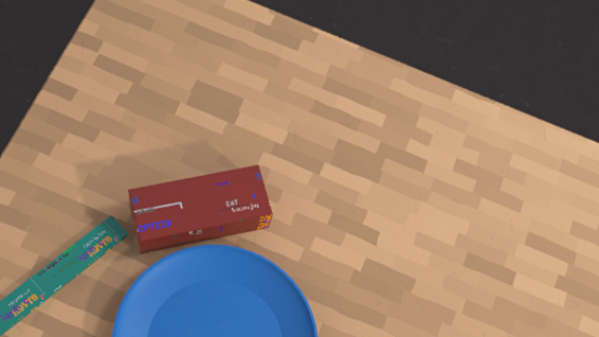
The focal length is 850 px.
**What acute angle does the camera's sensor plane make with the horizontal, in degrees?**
About 27 deg

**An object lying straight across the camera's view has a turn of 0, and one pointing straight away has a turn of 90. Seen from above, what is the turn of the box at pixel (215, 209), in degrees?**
About 16 deg

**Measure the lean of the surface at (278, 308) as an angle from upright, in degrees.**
About 69 deg

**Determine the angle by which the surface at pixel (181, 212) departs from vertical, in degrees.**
About 90 deg

